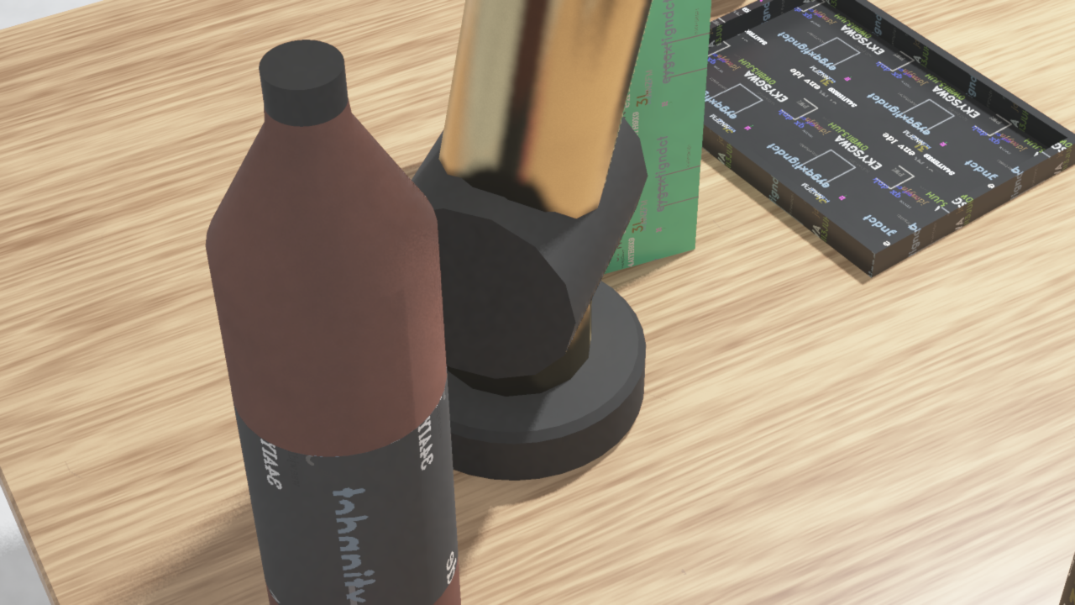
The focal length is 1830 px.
Is pixel x=783, y=322 nearer the camera than the bottle seen at x=336, y=350, or is it the reverse? the bottle seen at x=336, y=350
Would you say pixel x=700, y=73 or pixel x=413, y=324 is farther from the camera? pixel x=700, y=73
What's the depth to pixel x=512, y=304? No need to be exact. 835 mm
Find the depth of pixel x=606, y=156. No need to be exact. 820 mm
What depth does the camera see pixel x=710, y=78 at? No need to be exact. 1148 mm
